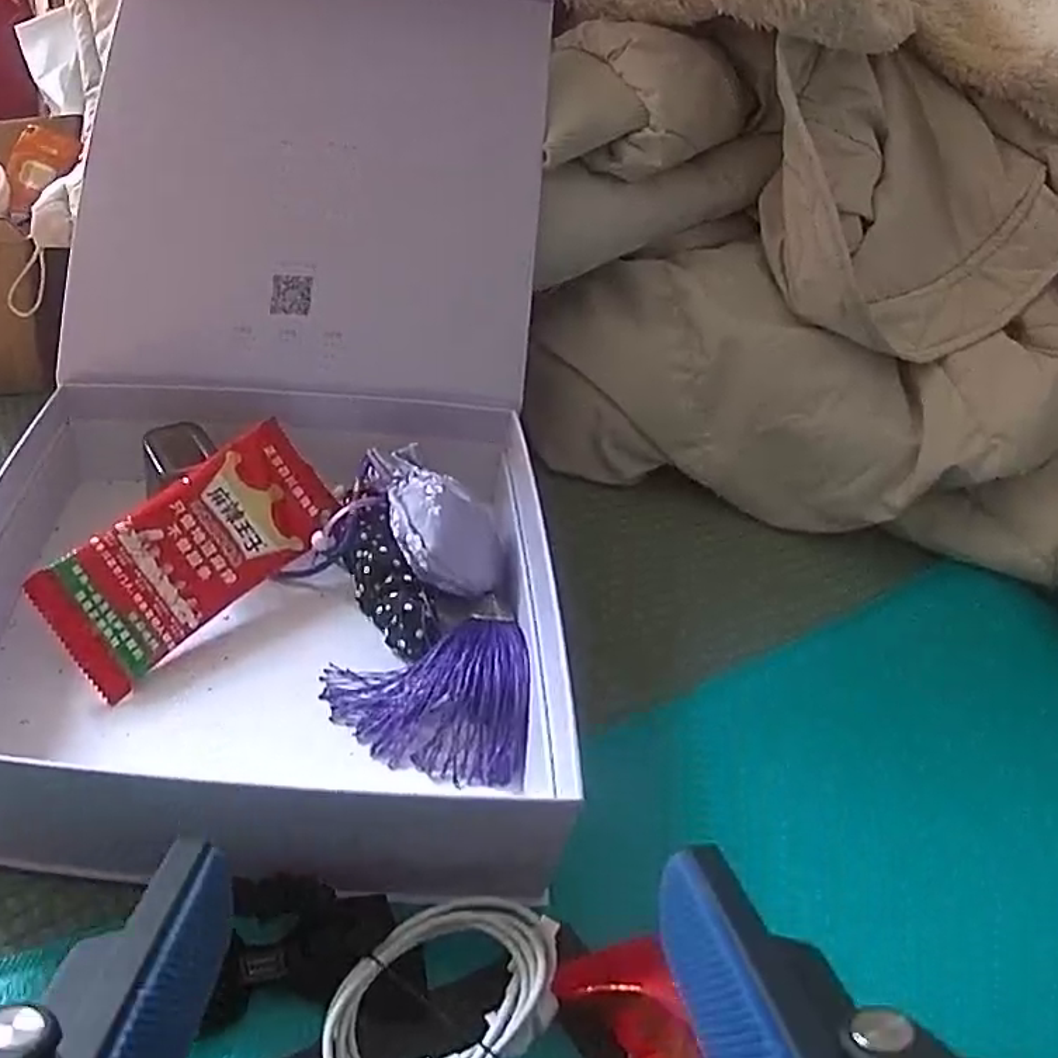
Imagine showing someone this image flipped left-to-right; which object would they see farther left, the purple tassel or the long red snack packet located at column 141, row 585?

the purple tassel

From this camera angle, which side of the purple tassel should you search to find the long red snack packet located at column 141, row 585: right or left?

left

